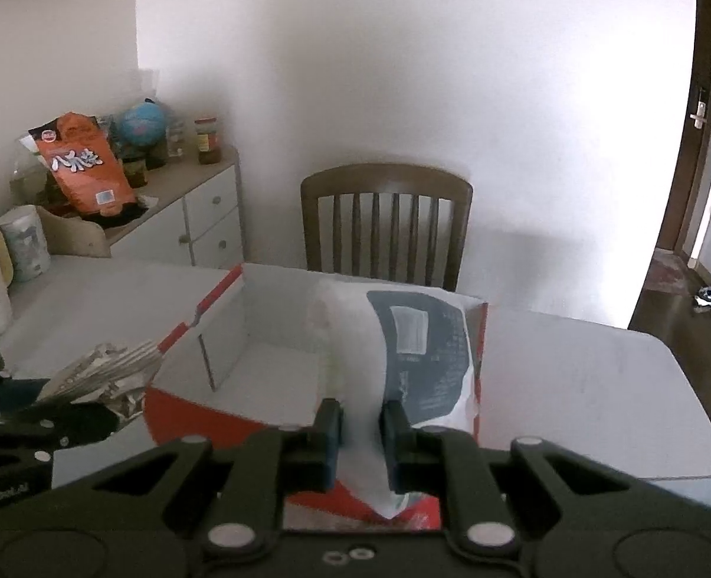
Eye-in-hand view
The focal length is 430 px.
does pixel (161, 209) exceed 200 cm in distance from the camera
Nope
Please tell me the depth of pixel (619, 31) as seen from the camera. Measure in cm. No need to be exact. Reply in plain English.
Pixel (619, 31) is at a depth of 84 cm.
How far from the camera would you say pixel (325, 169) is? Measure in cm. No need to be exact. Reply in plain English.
Along the camera's viewing axis, pixel (325, 169) is 122 cm out.
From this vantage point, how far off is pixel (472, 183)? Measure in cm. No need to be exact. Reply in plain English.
The camera sees pixel (472, 183) at a depth of 115 cm.
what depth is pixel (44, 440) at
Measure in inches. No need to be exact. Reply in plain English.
From where the picture was taken, pixel (44, 440) is about 5 in away.
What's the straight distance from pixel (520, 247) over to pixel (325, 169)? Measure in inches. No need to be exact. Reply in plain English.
A string stretched from pixel (520, 247) to pixel (325, 169) would measure 24 in.
